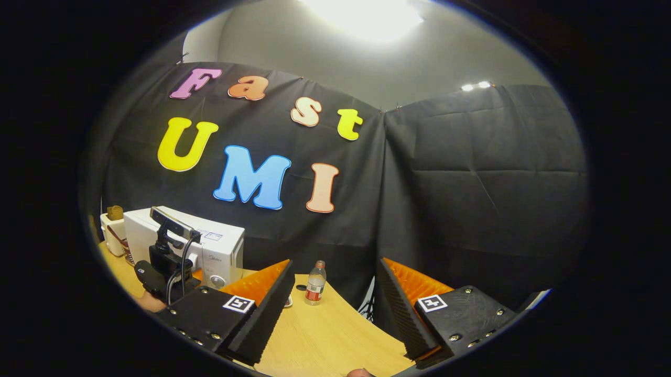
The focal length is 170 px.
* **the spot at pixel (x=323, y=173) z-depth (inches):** 36
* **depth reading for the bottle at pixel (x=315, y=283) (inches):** 19
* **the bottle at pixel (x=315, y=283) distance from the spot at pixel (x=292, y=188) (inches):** 21
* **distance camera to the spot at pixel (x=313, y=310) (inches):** 17
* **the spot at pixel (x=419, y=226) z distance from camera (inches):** 31
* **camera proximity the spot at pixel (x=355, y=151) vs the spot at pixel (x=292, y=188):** spot at pixel (x=292, y=188)
